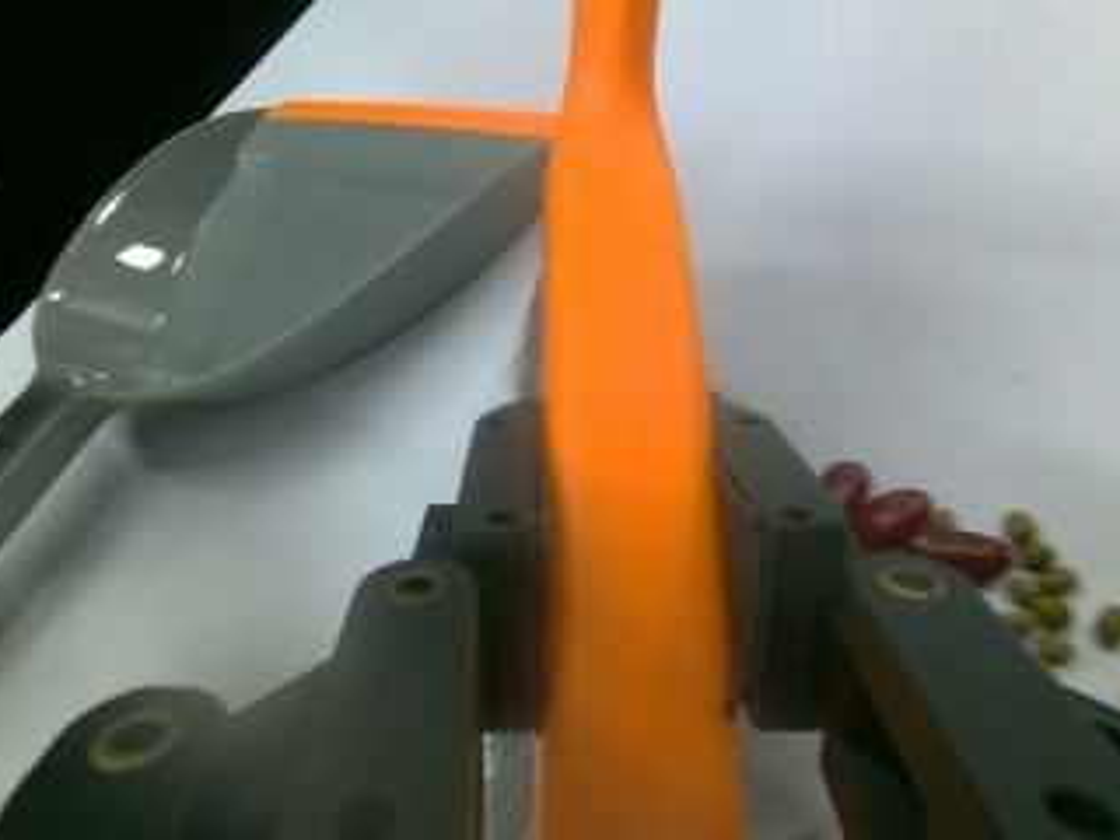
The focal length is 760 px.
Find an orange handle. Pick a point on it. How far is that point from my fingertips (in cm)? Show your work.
Where the fingertips would meet: pixel (607, 477), depth ≈ 11.2 cm
Orange handle: pixel (638, 757), depth ≈ 7.5 cm
Forward = object depth − fingertip depth = 7.5 − 11.2 = -3.7 cm
Right of the fingertips ≈ 0.0 cm
Down from the fingertips ≈ 2.5 cm
Straight-line distance = √(forward² + right² + down²) = √((-3.7)² + 0.0² + 2.5²) = 4.5 cm
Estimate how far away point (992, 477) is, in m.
0.13
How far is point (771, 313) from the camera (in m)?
0.17
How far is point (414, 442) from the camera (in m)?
0.19
